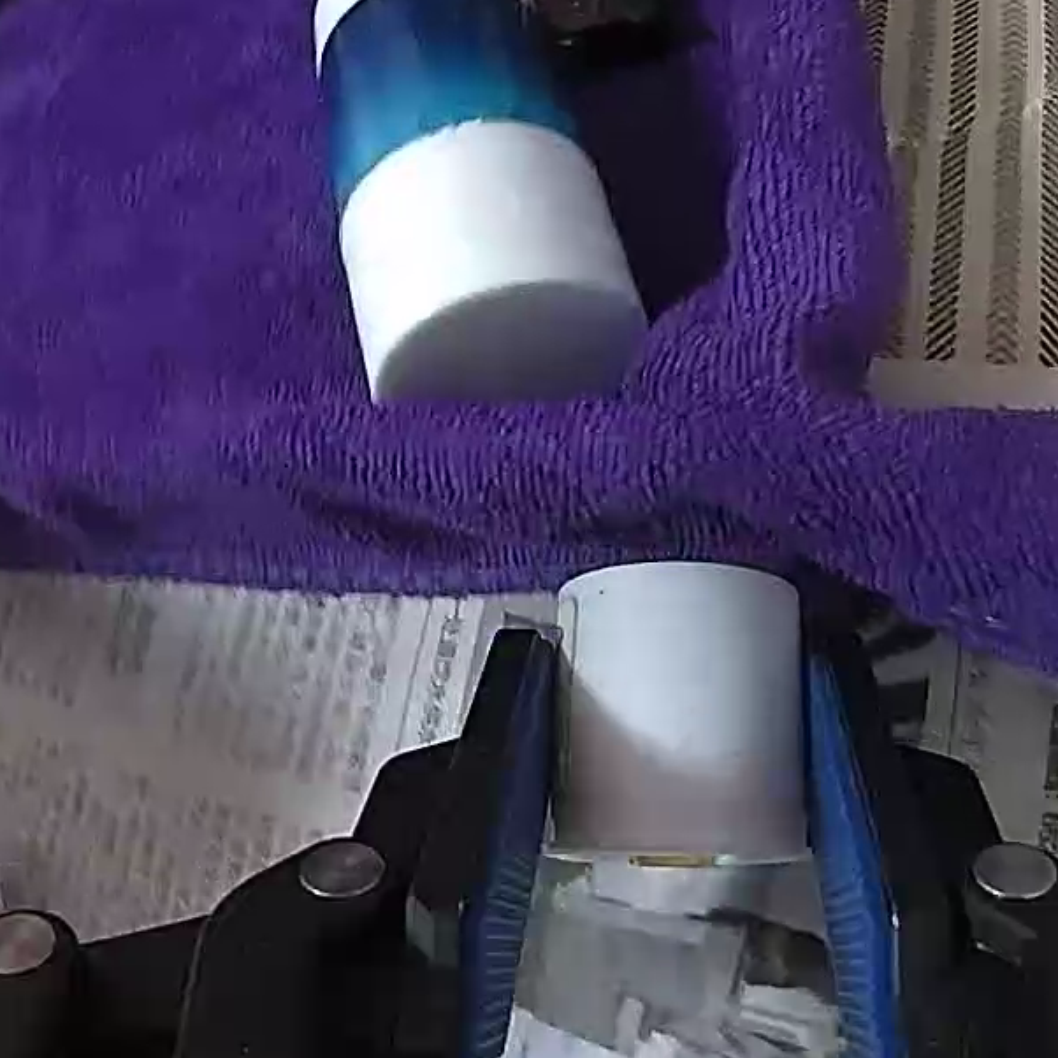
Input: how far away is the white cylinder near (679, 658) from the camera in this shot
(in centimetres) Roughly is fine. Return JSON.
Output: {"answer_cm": 11}
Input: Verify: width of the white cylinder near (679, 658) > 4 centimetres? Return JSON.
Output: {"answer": false}
